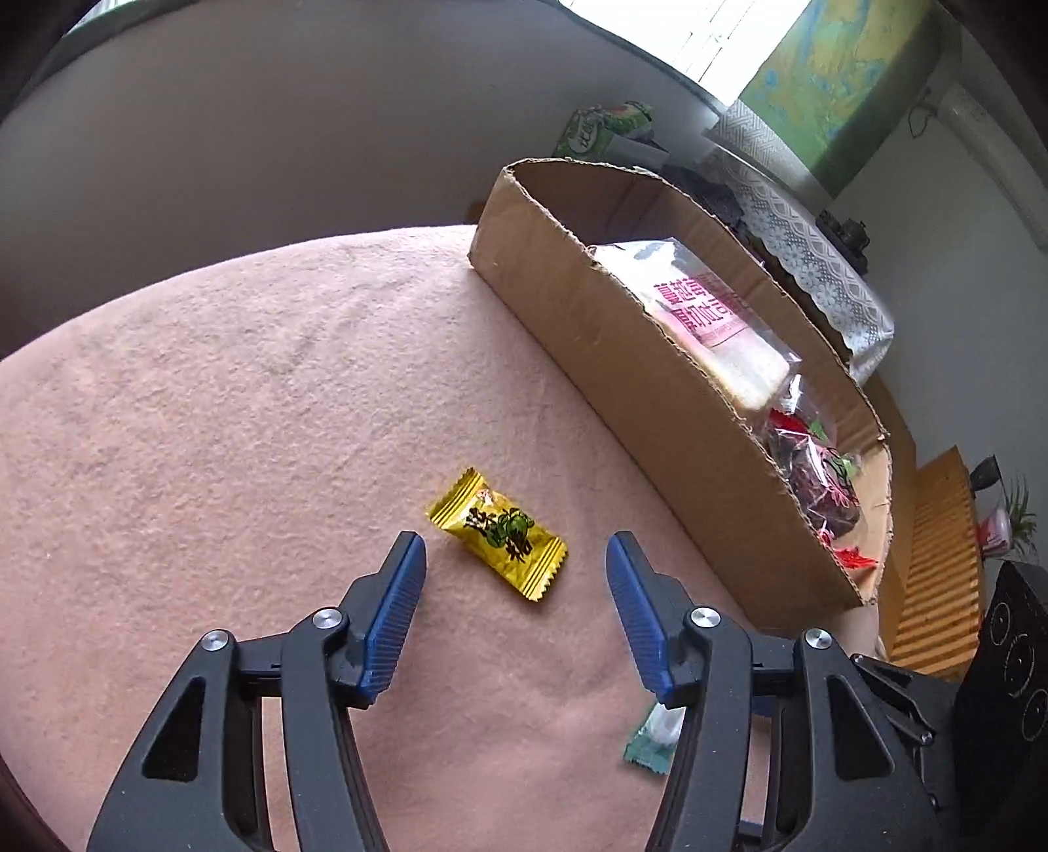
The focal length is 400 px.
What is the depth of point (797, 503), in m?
0.114
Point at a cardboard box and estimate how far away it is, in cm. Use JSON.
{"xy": [714, 474], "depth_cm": 14.1}
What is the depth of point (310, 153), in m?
0.428
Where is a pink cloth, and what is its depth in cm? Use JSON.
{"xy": [223, 445], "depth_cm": 11.7}
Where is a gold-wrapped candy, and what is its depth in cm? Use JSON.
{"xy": [475, 513], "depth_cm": 13.2}
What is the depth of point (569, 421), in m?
0.178
